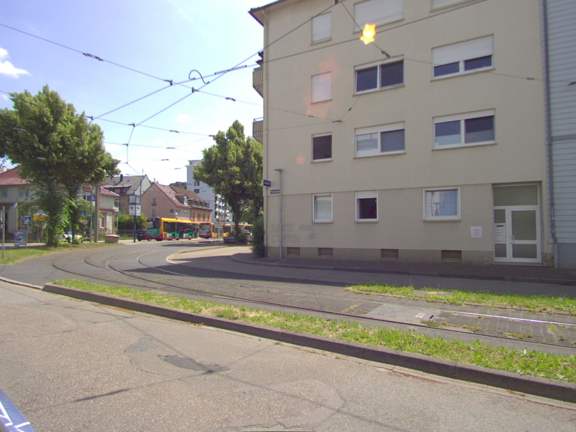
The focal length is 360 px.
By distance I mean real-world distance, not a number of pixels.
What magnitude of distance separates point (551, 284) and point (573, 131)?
19.3 ft

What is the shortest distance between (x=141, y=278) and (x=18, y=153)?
1928 centimetres

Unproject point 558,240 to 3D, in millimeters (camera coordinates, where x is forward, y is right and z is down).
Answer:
(13478, 9922, 862)

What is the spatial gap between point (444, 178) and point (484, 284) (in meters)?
5.79

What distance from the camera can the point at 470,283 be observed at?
11449 millimetres

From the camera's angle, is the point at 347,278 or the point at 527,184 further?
the point at 527,184

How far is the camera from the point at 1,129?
23.5 metres

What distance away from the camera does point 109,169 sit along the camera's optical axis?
3142 cm

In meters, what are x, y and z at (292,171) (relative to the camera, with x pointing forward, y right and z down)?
(18.88, 0.24, -2.30)

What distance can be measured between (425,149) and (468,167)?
188 cm

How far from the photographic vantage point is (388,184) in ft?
54.3

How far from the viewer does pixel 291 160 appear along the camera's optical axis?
1893cm

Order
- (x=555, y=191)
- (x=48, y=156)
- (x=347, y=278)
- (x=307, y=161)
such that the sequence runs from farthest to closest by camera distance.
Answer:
(x=48, y=156) > (x=307, y=161) > (x=555, y=191) > (x=347, y=278)

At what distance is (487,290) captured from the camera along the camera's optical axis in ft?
32.0

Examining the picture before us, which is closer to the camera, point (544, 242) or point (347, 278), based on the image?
point (347, 278)

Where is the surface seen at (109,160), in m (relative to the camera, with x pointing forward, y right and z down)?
(34.60, -17.43, -5.25)

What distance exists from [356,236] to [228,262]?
25.7ft

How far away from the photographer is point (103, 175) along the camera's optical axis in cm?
3157

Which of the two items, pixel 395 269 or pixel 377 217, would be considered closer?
pixel 395 269

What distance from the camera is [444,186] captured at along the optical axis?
1546 cm

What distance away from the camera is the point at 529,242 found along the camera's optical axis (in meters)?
14.6

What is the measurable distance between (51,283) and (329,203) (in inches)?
481

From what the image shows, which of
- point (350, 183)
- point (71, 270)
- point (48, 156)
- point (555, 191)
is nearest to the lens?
point (555, 191)
